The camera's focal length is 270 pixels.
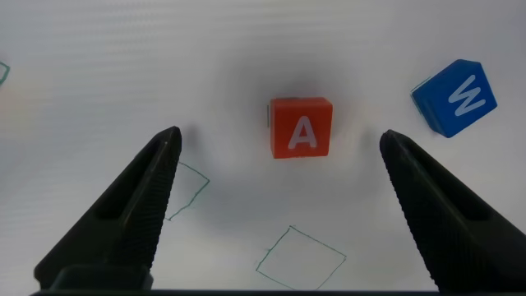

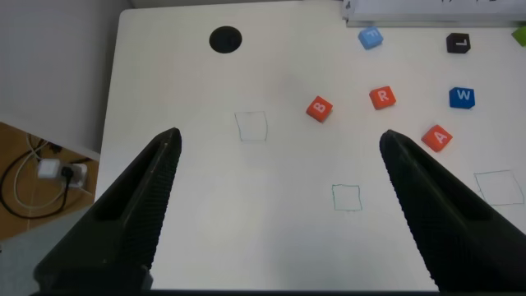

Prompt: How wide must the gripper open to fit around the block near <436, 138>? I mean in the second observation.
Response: Probably around 33mm.

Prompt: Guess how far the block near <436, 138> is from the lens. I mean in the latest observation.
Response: About 398mm from the camera.

